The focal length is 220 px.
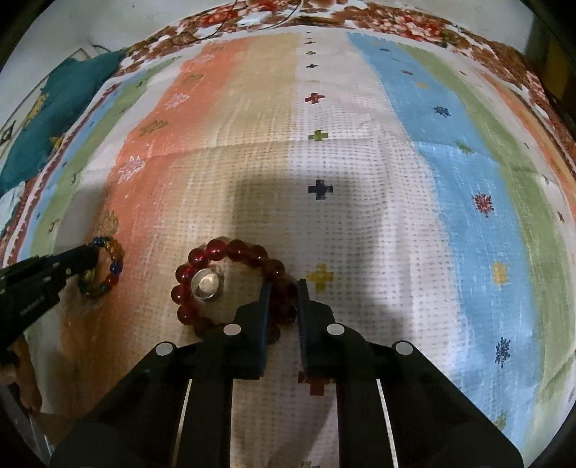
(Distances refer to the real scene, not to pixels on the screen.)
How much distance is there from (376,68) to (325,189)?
242 millimetres

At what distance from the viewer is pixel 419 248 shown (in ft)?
0.39

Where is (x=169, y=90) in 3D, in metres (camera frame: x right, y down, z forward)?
(-0.186, -0.230, 0.257)

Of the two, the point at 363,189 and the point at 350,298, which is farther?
the point at 363,189

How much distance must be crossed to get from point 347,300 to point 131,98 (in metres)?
0.48

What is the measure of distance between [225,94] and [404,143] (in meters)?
0.21

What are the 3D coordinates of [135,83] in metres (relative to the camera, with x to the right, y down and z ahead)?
(-0.350, -0.352, 0.327)

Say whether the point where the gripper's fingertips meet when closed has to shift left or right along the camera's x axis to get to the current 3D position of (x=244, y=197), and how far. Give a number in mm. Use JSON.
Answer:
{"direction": "left", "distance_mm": 30}

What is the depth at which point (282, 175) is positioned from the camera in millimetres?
152

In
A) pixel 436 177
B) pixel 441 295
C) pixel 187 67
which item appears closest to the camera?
pixel 441 295

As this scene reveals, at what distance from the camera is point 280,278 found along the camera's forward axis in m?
0.12

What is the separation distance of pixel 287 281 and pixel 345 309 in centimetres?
3.5

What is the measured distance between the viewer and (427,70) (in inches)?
9.19

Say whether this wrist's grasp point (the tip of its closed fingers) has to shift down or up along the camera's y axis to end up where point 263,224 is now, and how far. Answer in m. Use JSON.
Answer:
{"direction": "up", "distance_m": 0.044}

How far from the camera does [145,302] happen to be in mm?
122

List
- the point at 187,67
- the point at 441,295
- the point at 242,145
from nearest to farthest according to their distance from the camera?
the point at 441,295 < the point at 242,145 < the point at 187,67

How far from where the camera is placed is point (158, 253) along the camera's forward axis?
0.14 m

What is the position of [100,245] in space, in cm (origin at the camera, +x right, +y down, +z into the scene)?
(-16.3, 0.8, 14.3)

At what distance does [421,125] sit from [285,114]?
132mm

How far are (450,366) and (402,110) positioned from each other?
8.82 inches

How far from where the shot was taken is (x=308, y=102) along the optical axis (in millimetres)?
192

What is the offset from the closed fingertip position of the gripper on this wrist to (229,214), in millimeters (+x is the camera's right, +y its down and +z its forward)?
(-39, -51, 15)

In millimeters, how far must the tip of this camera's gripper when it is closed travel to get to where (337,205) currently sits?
64

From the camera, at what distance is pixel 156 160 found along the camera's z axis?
0.595 feet

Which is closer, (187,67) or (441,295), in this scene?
(441,295)

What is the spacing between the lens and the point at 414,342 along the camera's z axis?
96 mm

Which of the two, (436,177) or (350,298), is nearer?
(350,298)
